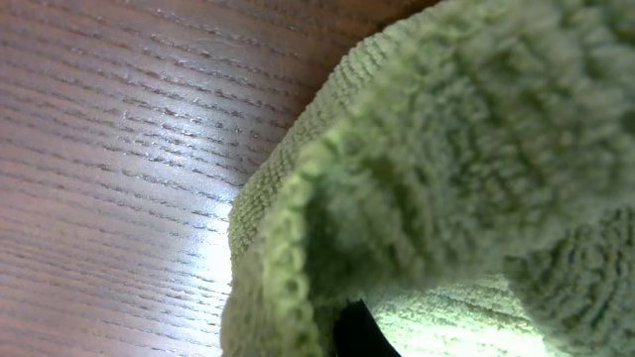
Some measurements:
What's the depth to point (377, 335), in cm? Approx. 6.1 cm.
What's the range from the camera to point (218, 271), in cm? Approx. 9.3 cm.
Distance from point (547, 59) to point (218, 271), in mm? Approx. 94 mm.
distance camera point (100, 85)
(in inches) Approx. 2.8 in.
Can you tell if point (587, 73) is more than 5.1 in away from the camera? Nope.
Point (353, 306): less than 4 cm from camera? Nope.
